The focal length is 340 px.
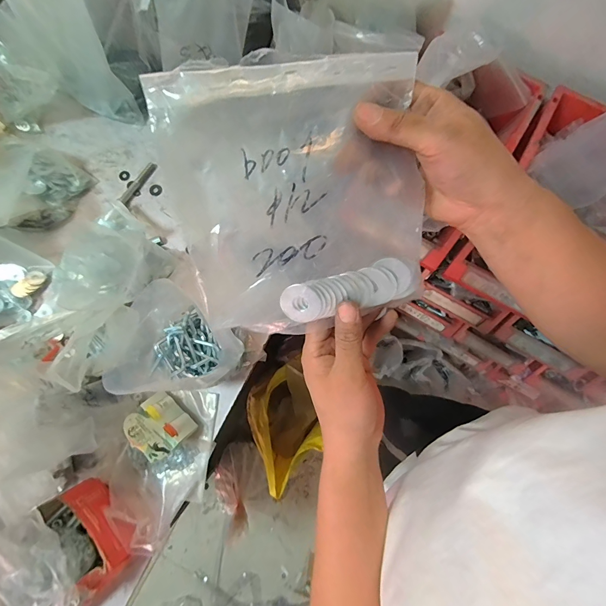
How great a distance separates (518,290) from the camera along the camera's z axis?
29.8 cm

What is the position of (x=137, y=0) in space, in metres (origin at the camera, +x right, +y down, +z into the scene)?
(-0.289, -0.528, 0.585)

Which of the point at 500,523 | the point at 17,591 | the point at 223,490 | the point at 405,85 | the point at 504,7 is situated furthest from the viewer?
the point at 223,490

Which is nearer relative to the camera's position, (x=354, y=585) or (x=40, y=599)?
(x=354, y=585)

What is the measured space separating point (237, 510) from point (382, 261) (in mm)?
1043

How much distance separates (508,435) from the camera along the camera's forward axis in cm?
26.3

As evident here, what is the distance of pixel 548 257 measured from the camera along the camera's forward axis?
0.863 ft

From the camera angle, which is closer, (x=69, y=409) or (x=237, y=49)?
(x=69, y=409)

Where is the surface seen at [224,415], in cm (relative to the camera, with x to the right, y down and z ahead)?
(-14.7, 21.1, 62.7)

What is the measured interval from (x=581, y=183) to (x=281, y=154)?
55.7cm

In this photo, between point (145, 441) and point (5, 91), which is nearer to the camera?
point (145, 441)

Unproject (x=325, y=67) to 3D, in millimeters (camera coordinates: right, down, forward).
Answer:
(16, -162, 230)

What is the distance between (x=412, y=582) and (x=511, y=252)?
0.257 m

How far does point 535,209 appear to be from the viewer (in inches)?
9.69

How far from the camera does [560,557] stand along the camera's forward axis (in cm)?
19.0

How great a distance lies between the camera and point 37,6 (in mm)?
618

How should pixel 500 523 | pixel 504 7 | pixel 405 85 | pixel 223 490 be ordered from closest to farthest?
pixel 500 523
pixel 405 85
pixel 504 7
pixel 223 490

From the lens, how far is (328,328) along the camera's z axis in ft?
0.988

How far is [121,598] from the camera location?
1.895 feet

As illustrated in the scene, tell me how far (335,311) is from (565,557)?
0.204 metres

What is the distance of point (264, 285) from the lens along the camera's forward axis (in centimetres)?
27.6

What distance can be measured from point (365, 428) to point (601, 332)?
0.217 m

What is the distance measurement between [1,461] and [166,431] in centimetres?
21.5
